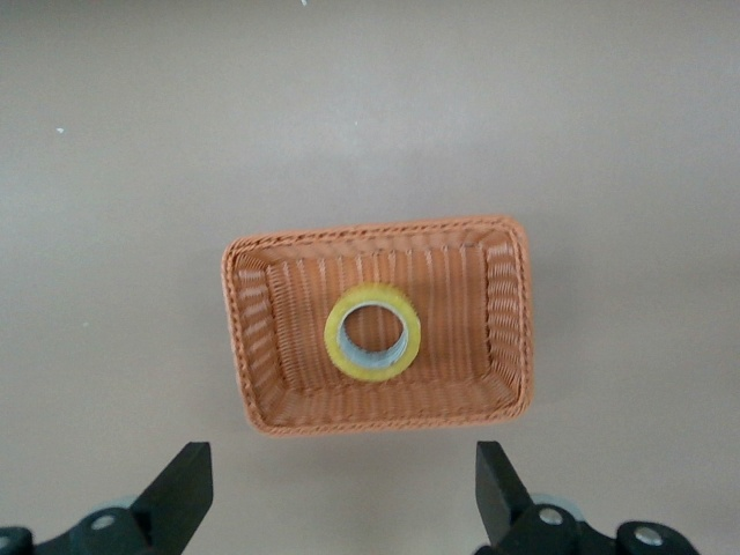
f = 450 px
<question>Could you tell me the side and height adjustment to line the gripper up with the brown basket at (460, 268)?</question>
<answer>Move 4.7 in right and 1.7 in up.</answer>
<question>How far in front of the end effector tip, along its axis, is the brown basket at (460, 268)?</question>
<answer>Still 15.8 in.</answer>
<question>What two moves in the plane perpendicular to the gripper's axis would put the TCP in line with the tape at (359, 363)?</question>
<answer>Go 0.3 in left and 2.7 in down.</answer>
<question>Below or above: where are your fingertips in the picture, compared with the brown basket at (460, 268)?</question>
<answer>In the picture, the fingertips are below the brown basket at (460, 268).</answer>
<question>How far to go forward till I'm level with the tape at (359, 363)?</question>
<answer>Approx. 14.7 in.</answer>
